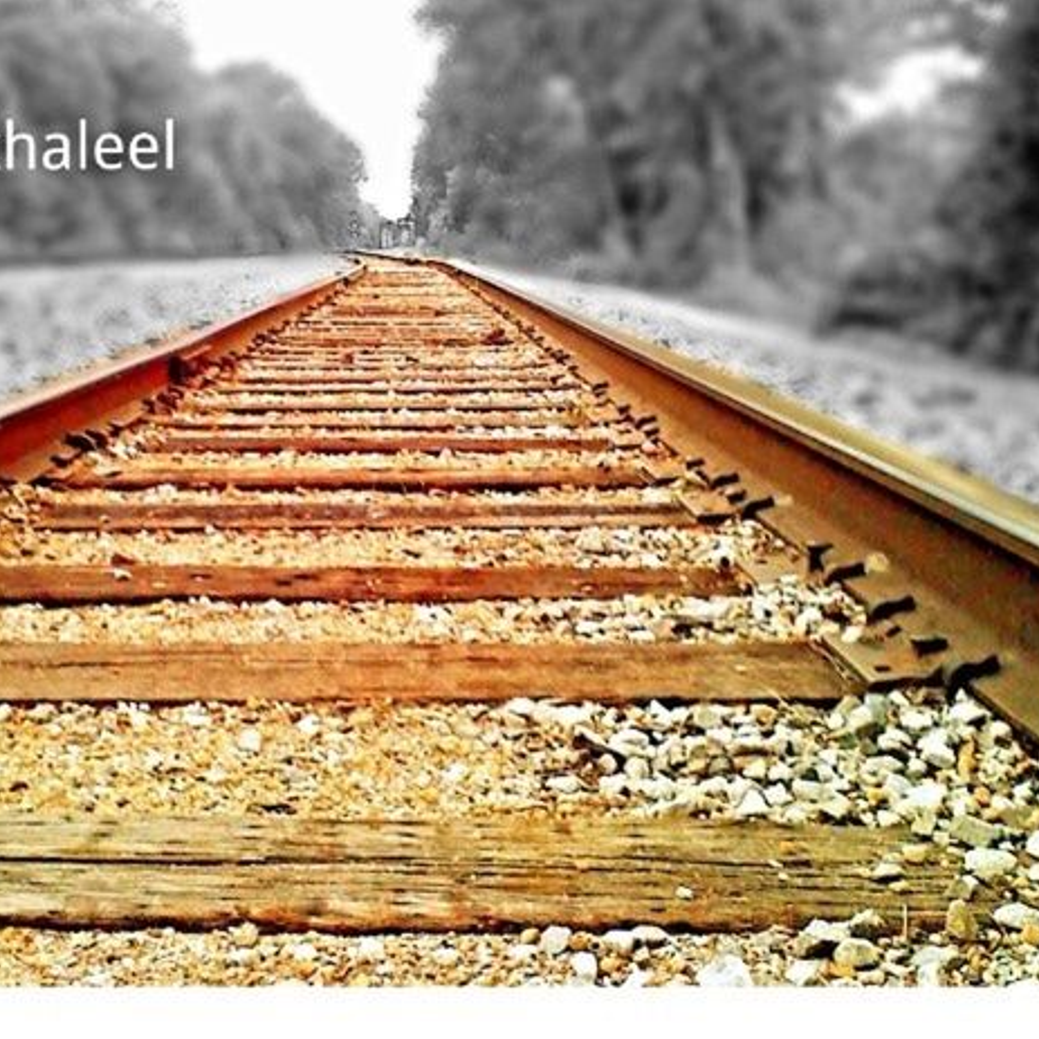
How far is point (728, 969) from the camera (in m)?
1.193
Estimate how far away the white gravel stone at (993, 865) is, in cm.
133.8
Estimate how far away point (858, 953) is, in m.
1.211
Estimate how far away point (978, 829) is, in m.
1.389
